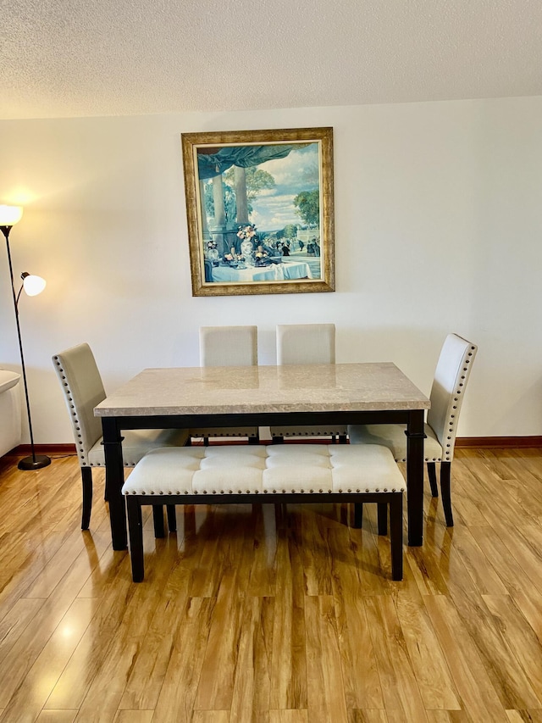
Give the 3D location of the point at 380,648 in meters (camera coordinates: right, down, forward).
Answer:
(0.38, 1.00, 2.00)

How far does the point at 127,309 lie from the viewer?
4070mm

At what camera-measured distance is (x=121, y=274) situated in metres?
4.03

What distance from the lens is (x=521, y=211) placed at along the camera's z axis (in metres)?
3.84

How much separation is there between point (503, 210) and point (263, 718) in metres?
3.37

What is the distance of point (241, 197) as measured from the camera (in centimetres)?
390

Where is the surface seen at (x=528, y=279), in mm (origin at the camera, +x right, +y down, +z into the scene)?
(1753, -560, 3912)

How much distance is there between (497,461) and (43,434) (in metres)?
3.22

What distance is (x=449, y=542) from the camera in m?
2.72

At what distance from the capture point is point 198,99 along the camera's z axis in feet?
11.6

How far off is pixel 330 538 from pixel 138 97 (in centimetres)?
276

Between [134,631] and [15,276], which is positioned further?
[15,276]

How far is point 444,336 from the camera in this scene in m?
4.00

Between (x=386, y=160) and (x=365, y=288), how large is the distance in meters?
0.86

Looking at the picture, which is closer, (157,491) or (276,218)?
(157,491)

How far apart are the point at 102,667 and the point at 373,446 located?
1.42m

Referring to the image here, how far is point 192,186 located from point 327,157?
92 centimetres

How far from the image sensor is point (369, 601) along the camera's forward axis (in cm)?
228

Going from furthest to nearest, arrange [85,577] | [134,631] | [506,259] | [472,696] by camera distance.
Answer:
[506,259]
[85,577]
[134,631]
[472,696]

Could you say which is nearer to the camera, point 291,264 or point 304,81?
point 304,81

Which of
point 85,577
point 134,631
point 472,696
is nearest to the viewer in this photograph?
point 472,696

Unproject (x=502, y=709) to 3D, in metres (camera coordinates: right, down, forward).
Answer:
(0.69, 1.03, 1.71)

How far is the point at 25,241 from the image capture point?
401cm
